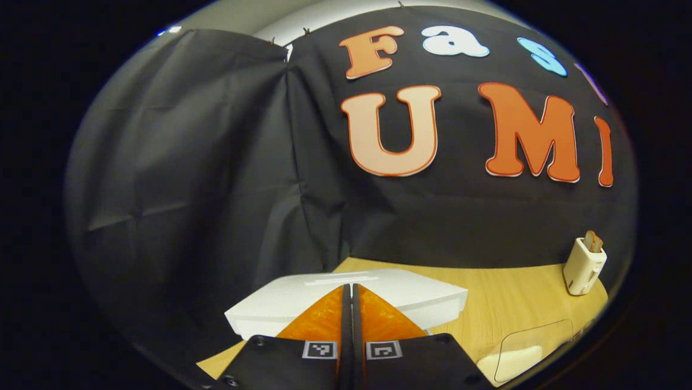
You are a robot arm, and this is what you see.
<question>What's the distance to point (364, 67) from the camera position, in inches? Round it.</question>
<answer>23 in.</answer>
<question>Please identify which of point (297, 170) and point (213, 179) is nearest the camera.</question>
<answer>Point (213, 179).</answer>
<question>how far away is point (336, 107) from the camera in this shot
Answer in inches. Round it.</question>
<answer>28 in.</answer>
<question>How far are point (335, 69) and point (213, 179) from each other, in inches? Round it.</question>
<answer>27 in.</answer>
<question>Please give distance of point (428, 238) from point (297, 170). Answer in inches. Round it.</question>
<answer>24 in.</answer>
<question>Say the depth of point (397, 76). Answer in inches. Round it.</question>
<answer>20 in.</answer>
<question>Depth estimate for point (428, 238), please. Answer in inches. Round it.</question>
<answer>23 in.</answer>
